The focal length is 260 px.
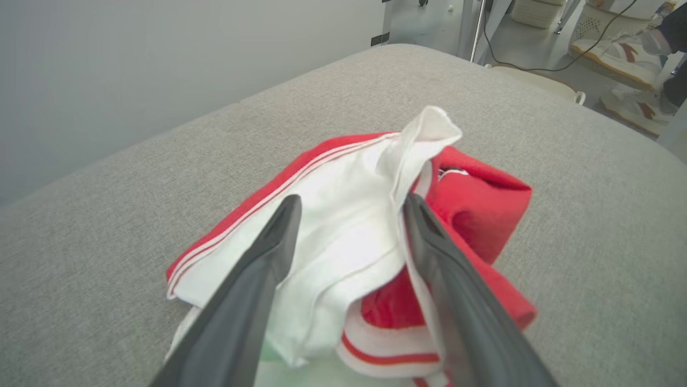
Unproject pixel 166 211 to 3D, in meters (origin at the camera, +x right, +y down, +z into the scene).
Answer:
(-0.131, 0.019, 0.193)

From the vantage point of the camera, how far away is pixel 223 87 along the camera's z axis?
18.84 inches

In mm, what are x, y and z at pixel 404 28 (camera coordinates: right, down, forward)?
(426, -1064, 1757)

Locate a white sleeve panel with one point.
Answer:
(344, 242)

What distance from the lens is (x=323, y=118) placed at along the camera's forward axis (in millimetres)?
284

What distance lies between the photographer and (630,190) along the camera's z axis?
0.237 meters

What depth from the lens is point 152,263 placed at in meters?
0.165

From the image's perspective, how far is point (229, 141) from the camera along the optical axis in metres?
0.256

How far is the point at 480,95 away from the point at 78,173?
44.5 cm

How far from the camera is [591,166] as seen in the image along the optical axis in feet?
0.833

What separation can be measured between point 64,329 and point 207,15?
1.422ft

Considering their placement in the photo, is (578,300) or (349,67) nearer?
(578,300)

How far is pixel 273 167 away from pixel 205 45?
0.328 metres

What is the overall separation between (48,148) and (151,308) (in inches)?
15.88

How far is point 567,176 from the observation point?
0.792ft

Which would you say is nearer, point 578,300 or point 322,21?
point 578,300

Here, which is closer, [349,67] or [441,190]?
[441,190]

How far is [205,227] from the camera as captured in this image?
0.184m
